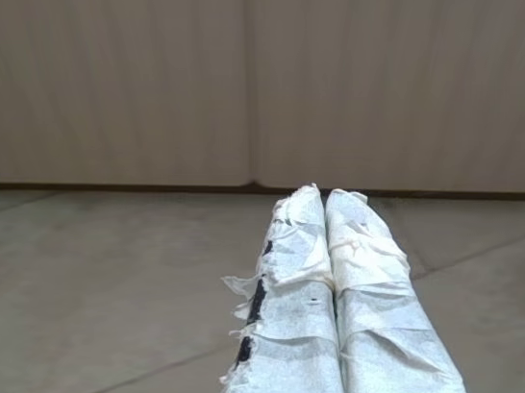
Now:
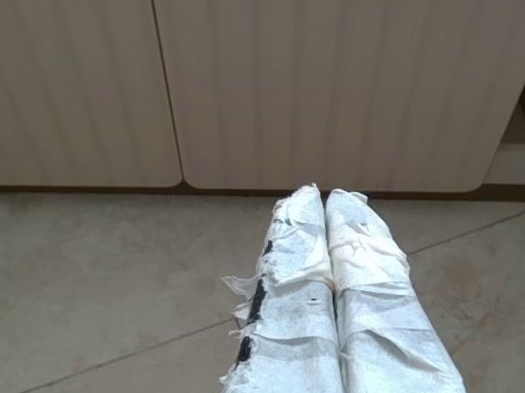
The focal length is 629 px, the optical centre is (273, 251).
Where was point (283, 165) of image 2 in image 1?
[351, 166]
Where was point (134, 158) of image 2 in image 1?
[207, 157]
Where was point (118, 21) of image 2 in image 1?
[211, 20]
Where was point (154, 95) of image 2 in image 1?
[236, 94]
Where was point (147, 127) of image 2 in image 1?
[225, 126]
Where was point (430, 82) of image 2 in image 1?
[514, 82]
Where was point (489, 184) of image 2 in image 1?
out of view
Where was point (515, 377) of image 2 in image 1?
out of view
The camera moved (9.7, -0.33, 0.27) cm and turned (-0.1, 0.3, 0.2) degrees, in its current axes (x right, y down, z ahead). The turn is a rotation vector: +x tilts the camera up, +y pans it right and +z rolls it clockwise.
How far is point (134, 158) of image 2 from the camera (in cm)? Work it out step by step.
Same point in image 1: (207, 157)
Lens distortion: small
Corrected for the turn = (207, 157) rotated by (0.1, -0.3, -0.2) degrees = (203, 156)
Parallax in x = 203 - 134 = 69 px
Pixels from centre = 203 - 273 = -70 px
Depth = (focal length * move right - pixels from centre * move ahead) / parallax = (629 * 9.7 - (-70) * 0.27) / 69 = (6101.3 - (-18.9)) / 69 = 6120.2 / 69 = 88.7 cm
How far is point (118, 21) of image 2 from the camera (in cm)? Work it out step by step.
Same point in image 1: (211, 20)
Lens distortion: small
Corrected for the turn = (211, 20) rotated by (0.1, -0.3, -0.2) degrees = (207, 19)
Parallax in x = 207 - 118 = 89 px
Pixels from centre = 207 - 273 = -66 px
Depth = (focal length * move right - pixels from centre * move ahead) / parallax = (629 * 9.7 - (-66) * 0.27) / 89 = (6101.3 - (-17.82)) / 89 = 6119.12 / 89 = 68.8 cm
